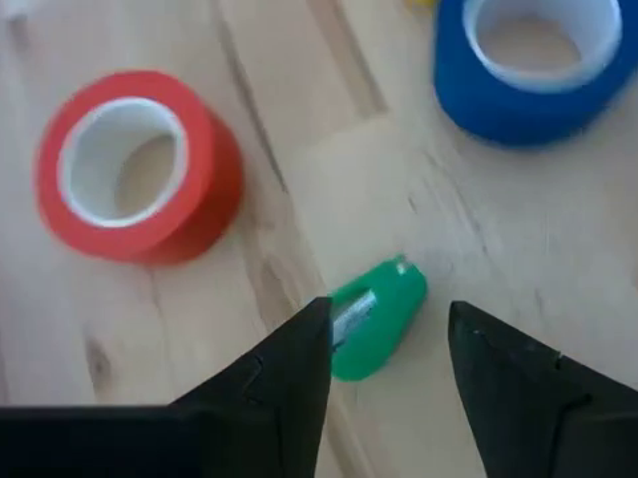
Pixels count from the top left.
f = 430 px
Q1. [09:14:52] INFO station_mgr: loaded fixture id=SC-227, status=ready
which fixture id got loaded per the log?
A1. SC-227

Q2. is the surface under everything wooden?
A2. Yes, it's a light wood surface.

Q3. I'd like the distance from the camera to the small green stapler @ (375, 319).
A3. 11.7 centimeters

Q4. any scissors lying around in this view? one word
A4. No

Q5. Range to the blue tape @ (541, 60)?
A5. 14.1 centimeters

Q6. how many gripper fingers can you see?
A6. two fingers

